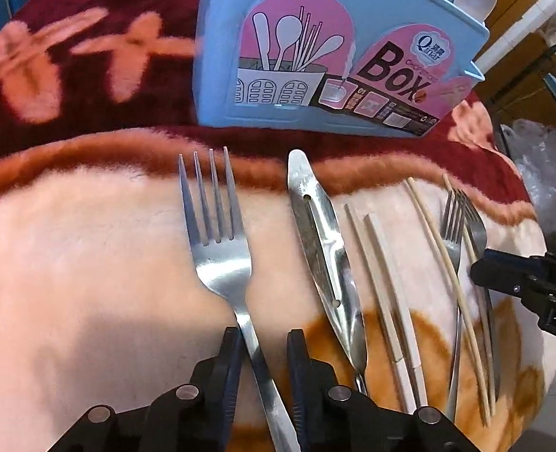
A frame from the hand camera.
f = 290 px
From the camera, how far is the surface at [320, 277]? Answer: 13.3 centimeters.
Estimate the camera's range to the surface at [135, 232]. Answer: 11.8 centimeters.
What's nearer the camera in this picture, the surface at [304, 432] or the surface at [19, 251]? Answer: The surface at [304, 432].
